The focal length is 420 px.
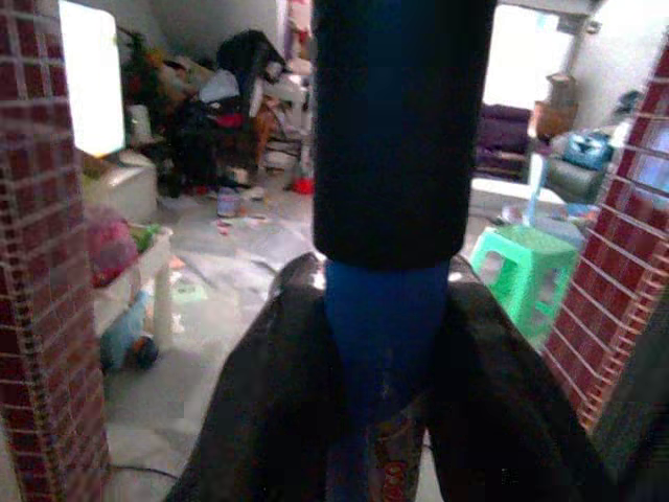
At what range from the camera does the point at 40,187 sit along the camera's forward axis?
1.852 ft

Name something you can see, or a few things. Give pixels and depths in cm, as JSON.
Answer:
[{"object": "blue broom handle", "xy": [382, 345], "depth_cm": 6.7}]

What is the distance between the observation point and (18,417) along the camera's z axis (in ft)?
2.057

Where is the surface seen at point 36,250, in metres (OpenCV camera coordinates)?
(-0.402, 0.006, 0.570)

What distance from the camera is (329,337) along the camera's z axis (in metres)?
0.068

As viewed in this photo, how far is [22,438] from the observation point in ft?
2.113

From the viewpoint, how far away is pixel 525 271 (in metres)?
1.359

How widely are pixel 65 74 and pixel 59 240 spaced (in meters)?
0.234

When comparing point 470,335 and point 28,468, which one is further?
point 28,468

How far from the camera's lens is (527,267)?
1.353 meters

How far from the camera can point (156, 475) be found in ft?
3.038

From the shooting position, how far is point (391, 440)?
7.8 cm

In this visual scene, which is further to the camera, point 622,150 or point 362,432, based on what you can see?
point 622,150

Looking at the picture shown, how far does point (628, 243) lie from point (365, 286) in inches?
28.29

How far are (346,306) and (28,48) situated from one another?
0.640 metres

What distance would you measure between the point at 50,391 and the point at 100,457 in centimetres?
28.8

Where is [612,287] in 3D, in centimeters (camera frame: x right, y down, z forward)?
(42.6, 6.3, 65.7)

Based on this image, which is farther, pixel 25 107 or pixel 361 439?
pixel 25 107
